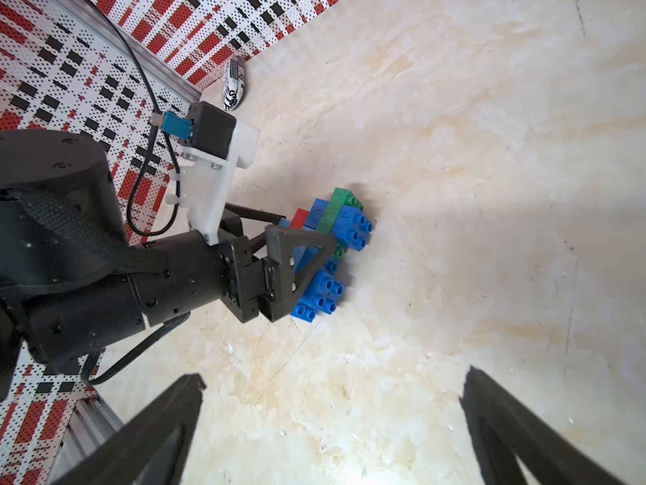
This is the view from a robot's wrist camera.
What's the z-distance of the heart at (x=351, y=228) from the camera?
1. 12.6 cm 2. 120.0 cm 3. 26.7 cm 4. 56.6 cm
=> 3
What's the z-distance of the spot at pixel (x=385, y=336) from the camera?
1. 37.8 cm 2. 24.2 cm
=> 2
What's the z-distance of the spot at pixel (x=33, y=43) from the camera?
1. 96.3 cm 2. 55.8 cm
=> 2
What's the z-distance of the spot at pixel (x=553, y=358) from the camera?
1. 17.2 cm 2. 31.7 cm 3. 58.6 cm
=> 1
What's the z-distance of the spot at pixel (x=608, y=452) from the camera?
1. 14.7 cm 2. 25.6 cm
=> 1
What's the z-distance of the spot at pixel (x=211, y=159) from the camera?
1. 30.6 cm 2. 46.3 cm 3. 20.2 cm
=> 3
